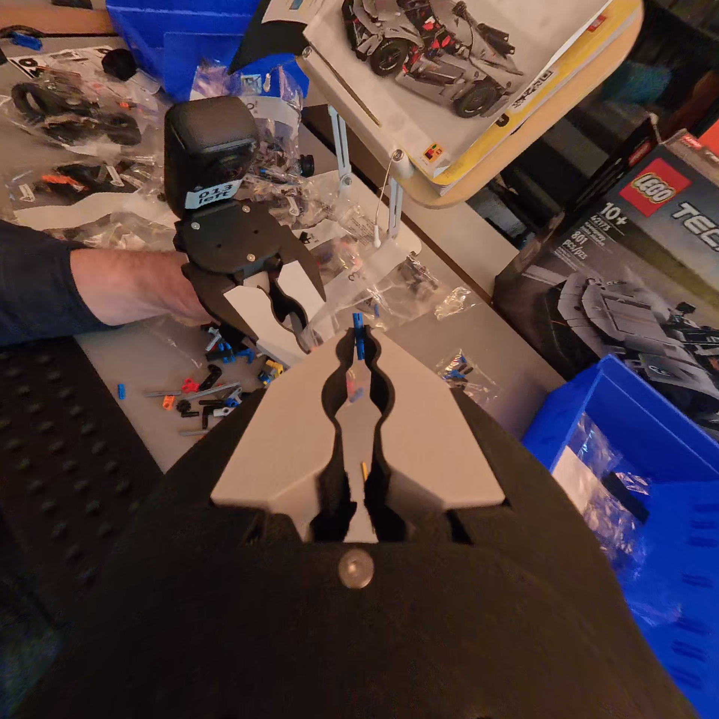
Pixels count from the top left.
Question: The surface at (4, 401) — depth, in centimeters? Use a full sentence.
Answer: The camera sees the surface at (4, 401) at a depth of 26.8 cm.

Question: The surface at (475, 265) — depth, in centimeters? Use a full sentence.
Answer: The camera sees the surface at (475, 265) at a depth of 55.0 cm.

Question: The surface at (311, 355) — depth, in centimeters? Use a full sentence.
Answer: The camera sees the surface at (311, 355) at a depth of 11.0 cm.

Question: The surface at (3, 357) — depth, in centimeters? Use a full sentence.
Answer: The camera sees the surface at (3, 357) at a depth of 28.1 cm.

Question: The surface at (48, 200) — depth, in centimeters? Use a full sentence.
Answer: The camera sees the surface at (48, 200) at a depth of 37.6 cm.

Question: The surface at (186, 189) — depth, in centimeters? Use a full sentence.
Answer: The camera sees the surface at (186, 189) at a depth of 18.4 cm.

